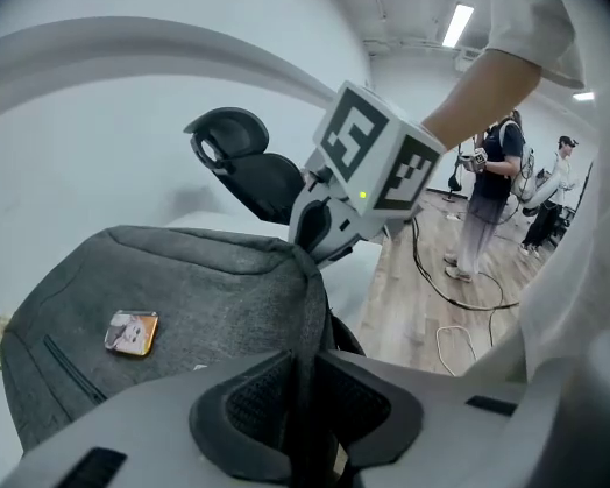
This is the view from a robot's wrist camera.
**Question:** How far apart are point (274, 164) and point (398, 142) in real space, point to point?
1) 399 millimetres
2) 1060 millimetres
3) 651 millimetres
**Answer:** 1)

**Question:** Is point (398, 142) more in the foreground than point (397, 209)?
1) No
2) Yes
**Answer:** 2)

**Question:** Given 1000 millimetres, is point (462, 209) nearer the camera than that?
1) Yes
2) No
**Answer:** 2)

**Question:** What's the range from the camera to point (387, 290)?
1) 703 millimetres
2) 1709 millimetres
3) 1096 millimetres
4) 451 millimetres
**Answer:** 3)

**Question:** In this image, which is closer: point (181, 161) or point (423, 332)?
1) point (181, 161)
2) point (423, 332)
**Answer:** 1)

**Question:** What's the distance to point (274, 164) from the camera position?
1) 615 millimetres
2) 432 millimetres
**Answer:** 2)

